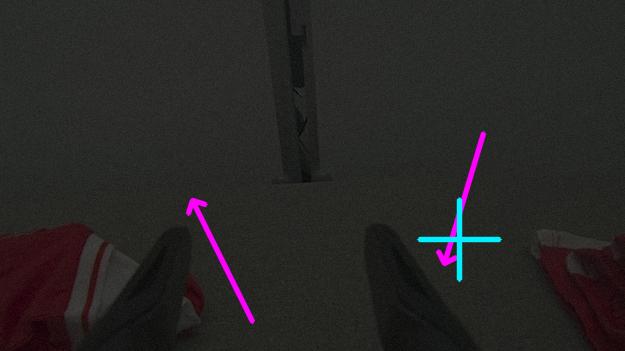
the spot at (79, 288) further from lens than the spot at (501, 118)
No
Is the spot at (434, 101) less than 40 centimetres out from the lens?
No
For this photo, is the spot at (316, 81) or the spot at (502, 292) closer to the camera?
spot at (502, 292)
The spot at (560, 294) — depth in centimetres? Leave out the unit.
31.1
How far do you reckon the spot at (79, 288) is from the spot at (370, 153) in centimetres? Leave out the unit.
62.8
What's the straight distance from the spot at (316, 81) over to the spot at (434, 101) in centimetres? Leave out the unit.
20.2
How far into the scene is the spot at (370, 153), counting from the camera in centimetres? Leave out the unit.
80.7
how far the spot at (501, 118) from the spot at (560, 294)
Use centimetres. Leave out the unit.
51.5
